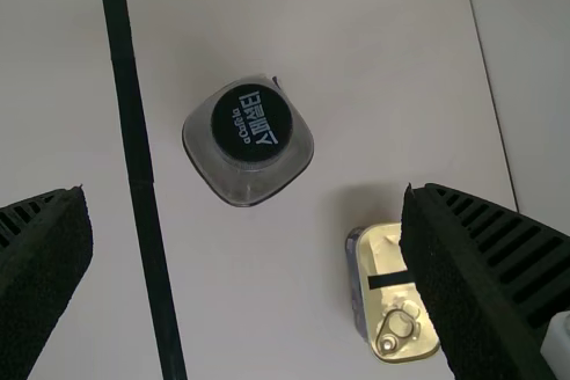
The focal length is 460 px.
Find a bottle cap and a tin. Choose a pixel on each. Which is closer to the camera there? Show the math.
Bottle cap: pixel (251, 123), depth ≈ 21.3 cm
Tin: pixel (387, 291), depth ≈ 33.2 cm
Comparison: 21.3 < 33.2
Closer to the camera: bottle cap
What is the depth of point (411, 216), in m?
0.110
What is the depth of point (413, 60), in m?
0.399
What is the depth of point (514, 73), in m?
0.375
